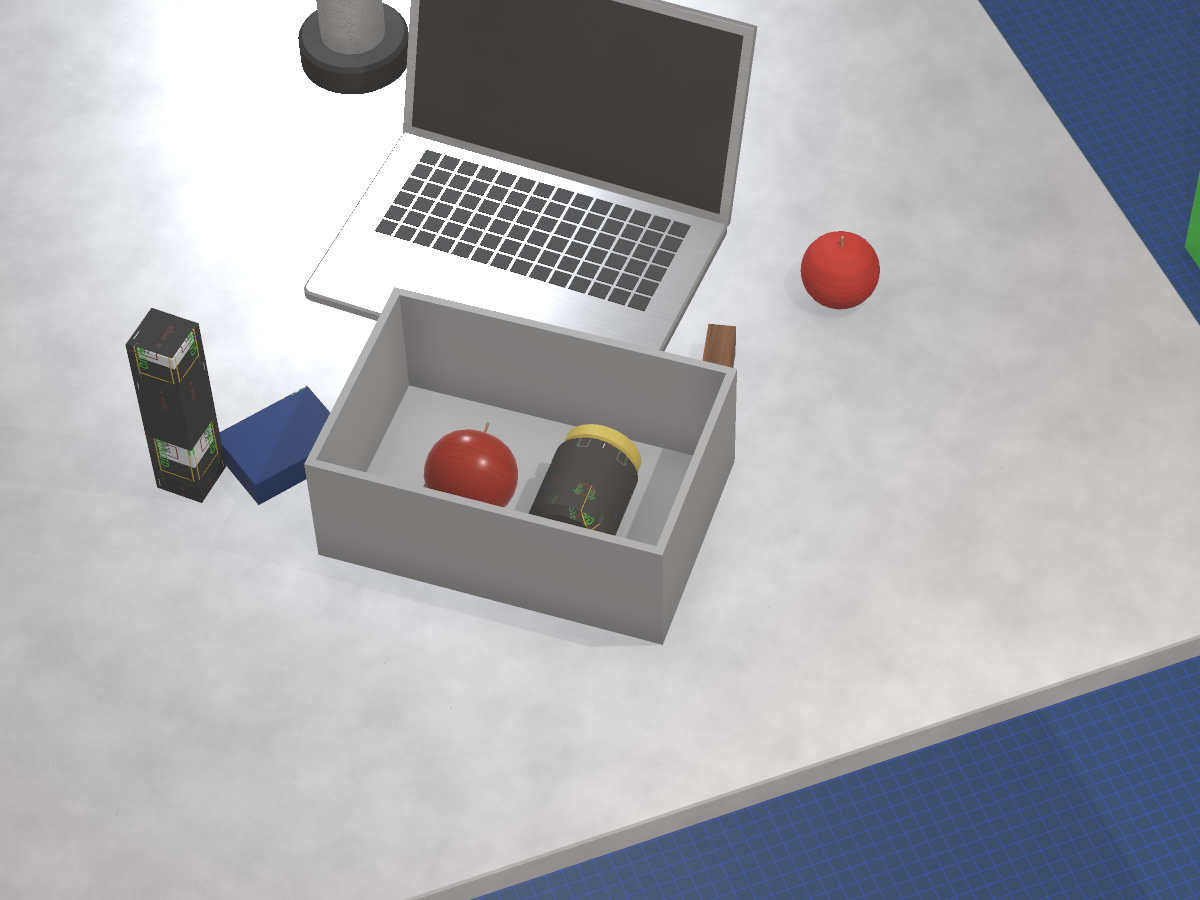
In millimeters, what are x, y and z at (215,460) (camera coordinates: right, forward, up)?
(-324, 2441, -9)

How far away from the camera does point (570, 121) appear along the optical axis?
262.3cm

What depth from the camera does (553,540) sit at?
89.80 inches

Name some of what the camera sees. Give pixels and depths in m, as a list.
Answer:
- laptop (554,165): 2.655 m

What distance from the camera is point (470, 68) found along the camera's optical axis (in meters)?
2.635

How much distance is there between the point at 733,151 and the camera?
257.5 centimetres

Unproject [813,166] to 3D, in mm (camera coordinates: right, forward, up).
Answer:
(197, 2679, 262)

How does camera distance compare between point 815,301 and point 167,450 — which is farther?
point 815,301

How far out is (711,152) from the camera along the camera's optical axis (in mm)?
2583

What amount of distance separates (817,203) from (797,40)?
0.217 metres

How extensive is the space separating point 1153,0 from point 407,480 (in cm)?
205.9

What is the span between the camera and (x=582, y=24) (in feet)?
8.417

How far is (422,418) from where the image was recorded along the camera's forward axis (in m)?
2.493

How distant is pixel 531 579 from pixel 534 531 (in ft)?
0.215

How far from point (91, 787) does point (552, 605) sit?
394 millimetres

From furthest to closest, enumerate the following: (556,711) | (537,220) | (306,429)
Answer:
(537,220)
(306,429)
(556,711)

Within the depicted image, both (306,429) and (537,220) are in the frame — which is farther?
(537,220)

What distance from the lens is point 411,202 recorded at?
8.667 feet
